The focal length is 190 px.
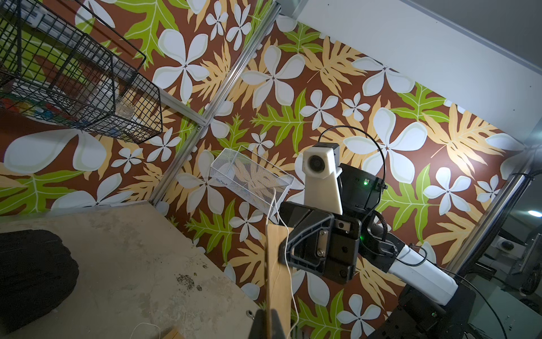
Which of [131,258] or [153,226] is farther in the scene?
[153,226]

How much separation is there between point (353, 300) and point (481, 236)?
0.418m

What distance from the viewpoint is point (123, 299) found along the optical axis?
1.284ft

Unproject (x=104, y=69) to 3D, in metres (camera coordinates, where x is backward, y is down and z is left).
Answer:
(-0.390, -0.188, 0.340)

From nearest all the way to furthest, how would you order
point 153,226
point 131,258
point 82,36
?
1. point 82,36
2. point 131,258
3. point 153,226

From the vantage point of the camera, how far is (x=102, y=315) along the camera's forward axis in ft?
1.138

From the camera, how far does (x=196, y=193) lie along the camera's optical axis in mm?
783

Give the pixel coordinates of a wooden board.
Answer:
(277, 264)

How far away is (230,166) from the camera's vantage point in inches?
29.27

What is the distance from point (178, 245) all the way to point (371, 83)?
0.854 meters

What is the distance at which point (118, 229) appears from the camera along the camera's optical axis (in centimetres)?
52.9

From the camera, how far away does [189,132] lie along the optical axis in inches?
30.26

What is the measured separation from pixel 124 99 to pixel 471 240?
3.406 feet

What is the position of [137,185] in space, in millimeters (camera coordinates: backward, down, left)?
(-684, 61, 477)

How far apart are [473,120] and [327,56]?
52.3 cm

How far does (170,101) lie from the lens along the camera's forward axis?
0.565m

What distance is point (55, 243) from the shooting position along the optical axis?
1.095 feet
